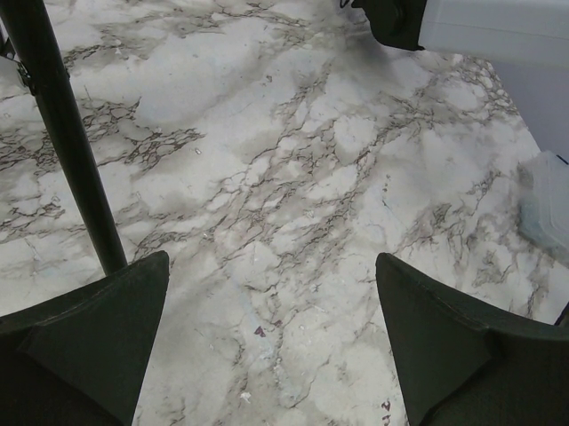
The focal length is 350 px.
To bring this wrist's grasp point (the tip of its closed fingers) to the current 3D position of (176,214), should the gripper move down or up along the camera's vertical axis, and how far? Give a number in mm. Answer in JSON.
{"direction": "up", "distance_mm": 21}

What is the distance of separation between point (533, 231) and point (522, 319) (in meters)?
0.481

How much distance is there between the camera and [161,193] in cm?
26.8

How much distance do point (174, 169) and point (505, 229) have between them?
434mm

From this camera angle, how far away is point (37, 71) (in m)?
0.119

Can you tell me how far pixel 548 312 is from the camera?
458 millimetres

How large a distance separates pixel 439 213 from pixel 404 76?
19.3cm

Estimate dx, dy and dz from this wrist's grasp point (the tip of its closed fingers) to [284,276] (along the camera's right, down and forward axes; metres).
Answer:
(0.004, 0.031, 0.146)

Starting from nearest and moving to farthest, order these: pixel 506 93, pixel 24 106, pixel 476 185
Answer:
pixel 24 106 < pixel 476 185 < pixel 506 93

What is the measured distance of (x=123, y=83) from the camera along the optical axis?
0.279 m

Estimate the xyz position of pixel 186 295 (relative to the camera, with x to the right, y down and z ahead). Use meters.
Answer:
(-0.074, 0.058, 0.254)

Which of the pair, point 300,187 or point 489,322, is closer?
point 489,322

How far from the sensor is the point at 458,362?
0.257 ft

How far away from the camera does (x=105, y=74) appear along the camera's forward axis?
0.901ft

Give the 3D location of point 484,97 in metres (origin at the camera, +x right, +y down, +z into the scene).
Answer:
(0.317, -0.193, 0.553)

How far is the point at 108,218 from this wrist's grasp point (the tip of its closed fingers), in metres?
0.087

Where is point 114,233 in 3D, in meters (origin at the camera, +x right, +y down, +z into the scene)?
(-0.090, 0.009, 0.180)

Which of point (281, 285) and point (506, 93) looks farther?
point (506, 93)

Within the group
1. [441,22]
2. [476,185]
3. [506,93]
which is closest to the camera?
[441,22]

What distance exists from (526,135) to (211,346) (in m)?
0.611

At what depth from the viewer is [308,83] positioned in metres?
0.377

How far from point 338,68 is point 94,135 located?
27.7 cm

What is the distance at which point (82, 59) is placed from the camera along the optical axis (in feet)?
0.885

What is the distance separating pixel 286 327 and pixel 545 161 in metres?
0.461

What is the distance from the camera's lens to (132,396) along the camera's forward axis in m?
0.114

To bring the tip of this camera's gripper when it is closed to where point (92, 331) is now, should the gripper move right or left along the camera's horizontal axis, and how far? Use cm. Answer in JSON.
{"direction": "left", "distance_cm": 4.4}

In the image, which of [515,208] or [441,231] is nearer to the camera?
[441,231]
